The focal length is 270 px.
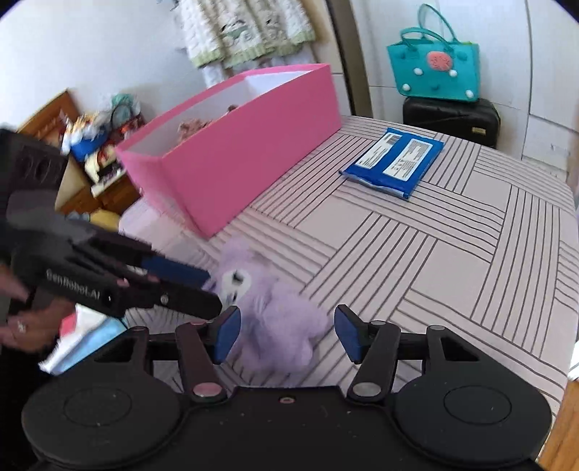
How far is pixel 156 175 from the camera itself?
0.787 ft

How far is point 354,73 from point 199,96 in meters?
0.975

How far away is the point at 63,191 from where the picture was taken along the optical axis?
38.19 inches

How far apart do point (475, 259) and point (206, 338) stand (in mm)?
214

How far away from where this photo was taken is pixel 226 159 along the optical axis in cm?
26.6

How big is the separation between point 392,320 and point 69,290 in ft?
0.665

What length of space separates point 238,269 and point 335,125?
0.985ft

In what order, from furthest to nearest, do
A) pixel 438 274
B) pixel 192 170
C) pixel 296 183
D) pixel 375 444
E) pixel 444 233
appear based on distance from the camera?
1. pixel 296 183
2. pixel 192 170
3. pixel 444 233
4. pixel 438 274
5. pixel 375 444

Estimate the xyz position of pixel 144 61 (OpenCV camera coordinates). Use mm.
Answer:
(-803, -1074, 1090)

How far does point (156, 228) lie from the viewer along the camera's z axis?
0.340m

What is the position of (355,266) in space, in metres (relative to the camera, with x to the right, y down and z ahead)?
(0.057, 0.012, 0.219)

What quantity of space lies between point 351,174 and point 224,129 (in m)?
0.145

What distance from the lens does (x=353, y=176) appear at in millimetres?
284

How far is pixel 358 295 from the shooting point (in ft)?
0.658

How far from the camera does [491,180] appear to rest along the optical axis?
0.790 feet

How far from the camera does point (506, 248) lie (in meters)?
0.184

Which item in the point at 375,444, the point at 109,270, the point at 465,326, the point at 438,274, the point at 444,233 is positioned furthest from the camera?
the point at 444,233

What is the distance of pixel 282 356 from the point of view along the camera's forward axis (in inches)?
6.48

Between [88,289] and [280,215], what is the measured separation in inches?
8.27

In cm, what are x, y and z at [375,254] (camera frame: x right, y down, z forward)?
(7.6, 0.3, 22.2)

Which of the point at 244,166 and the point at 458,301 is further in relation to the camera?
the point at 244,166

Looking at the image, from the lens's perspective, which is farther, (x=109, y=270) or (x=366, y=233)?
(x=366, y=233)

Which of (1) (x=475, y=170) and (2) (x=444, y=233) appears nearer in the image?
(2) (x=444, y=233)
